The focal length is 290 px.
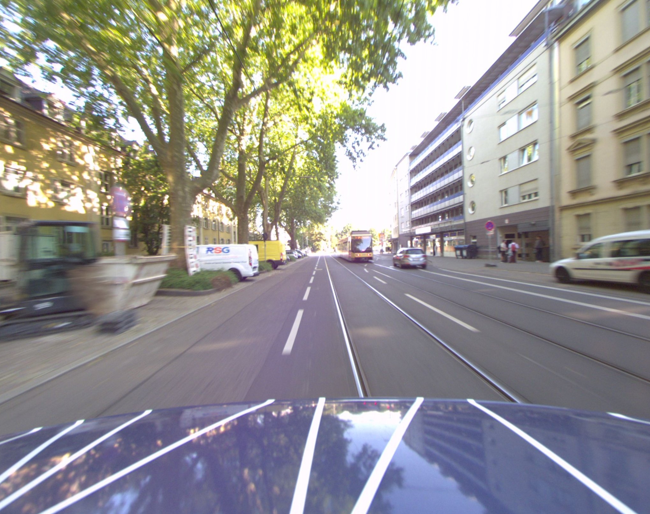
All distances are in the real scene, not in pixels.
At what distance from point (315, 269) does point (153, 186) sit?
14.9 metres

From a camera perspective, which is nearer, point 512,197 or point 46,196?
point 46,196

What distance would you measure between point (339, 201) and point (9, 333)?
197ft

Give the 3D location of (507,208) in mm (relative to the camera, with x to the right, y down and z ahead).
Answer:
(15091, -4023, 24021)

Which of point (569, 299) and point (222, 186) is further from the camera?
point (222, 186)

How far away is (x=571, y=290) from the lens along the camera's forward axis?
9.58m

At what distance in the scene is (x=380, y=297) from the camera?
30.6ft

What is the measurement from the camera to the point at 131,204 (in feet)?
80.6

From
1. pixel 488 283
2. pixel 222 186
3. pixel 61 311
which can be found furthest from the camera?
pixel 222 186

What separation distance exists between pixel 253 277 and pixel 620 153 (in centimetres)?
1995

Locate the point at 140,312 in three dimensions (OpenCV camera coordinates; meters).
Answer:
(-5.27, 1.59, 8.26)

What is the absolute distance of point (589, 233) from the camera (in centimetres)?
1714

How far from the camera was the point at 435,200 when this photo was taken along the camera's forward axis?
144ft

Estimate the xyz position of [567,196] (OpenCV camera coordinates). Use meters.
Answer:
(15.17, -3.81, 18.23)

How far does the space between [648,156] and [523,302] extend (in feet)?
42.5

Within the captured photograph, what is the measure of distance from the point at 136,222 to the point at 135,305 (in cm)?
1896

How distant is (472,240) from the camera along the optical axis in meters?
30.1

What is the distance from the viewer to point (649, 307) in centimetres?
685

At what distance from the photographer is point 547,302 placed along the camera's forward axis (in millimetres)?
7731

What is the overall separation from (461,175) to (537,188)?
12.0m

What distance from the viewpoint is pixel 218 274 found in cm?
1302

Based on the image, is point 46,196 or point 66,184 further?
point 66,184

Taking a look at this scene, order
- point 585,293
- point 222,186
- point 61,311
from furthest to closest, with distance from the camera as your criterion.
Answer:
point 222,186, point 585,293, point 61,311
